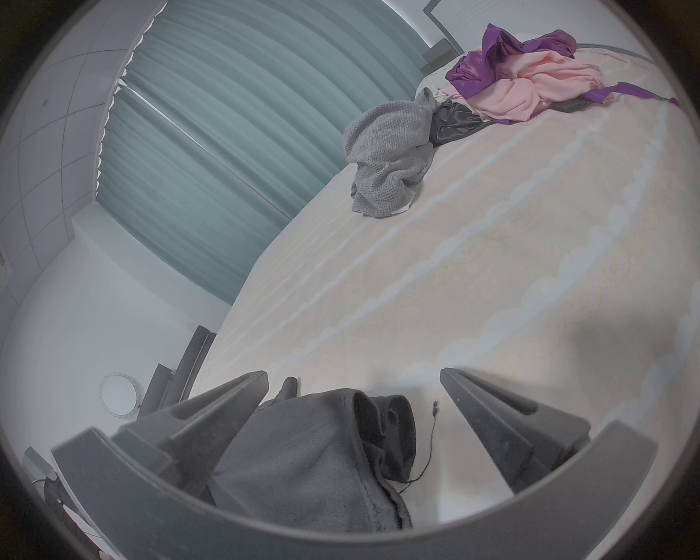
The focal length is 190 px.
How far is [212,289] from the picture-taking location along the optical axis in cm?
212.2

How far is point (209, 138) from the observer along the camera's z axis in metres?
1.039

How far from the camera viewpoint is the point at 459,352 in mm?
94

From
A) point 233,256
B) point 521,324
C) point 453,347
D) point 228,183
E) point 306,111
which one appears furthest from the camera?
point 233,256

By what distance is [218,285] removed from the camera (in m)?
2.081

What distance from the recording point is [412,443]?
79 mm

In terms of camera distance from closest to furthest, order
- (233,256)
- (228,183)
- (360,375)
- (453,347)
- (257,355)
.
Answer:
(453,347), (360,375), (257,355), (228,183), (233,256)

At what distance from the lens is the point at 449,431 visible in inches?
2.84

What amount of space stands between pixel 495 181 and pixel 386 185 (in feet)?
0.386

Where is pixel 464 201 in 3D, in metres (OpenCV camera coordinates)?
(0.109, -0.074, 0.156)

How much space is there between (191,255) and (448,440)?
8.376 ft

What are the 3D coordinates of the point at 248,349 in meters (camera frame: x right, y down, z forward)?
(-0.214, 0.147, 0.356)

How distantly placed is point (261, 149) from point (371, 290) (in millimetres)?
1543

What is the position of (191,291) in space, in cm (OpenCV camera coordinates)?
(-198.7, 14.5, 194.8)

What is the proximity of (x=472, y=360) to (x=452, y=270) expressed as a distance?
0.215ft

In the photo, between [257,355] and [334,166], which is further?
[334,166]

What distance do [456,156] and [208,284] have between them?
8.832 ft

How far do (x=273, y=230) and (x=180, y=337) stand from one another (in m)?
1.905

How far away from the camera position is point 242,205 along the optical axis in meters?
1.450

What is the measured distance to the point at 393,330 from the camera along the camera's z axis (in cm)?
13.7

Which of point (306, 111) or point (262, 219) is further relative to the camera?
point (262, 219)

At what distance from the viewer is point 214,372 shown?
0.483m

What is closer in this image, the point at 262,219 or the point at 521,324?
the point at 521,324
